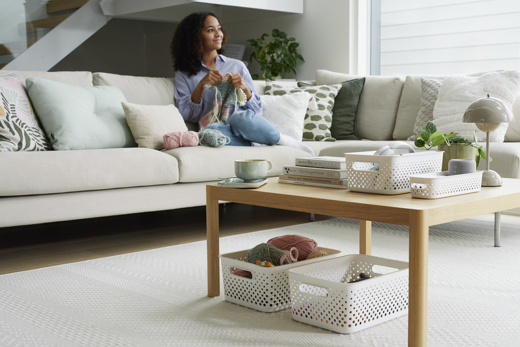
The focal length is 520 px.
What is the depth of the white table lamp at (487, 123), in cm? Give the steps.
Edges: (498, 98), (481, 185)
True size ~ 26.6 cm
Size in pixels = sqrt((498 - 481)**2 + (185 - 98)**2) = 89 px
Distance = focal length * true size / size in pixels = 520 * 26.6 / 89 = 155.4 cm
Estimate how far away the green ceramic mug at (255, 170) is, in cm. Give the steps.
Edges: (234, 169), (272, 168)
True size ~ 11.6 cm
Size in pixels = sqrt((272 - 234)**2 + (169 - 168)**2) = 38 px
Distance = focal length * true size / size in pixels = 520 * 11.6 / 38 = 158.7 cm
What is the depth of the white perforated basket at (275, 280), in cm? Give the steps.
Edges: (218, 257), (341, 252)
True size ~ 37.2 cm
Size in pixels = sqrt((341 - 218)**2 + (257 - 252)**2) = 123 px
Distance = focal length * true size / size in pixels = 520 * 37.2 / 123 = 157.3 cm
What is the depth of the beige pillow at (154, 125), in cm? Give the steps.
Edges: (128, 126), (187, 127)
True size ~ 32.1 cm
Size in pixels = sqrt((187 - 128)**2 + (127 - 126)**2) = 59 px
Distance = focal length * true size / size in pixels = 520 * 32.1 / 59 = 282.9 cm
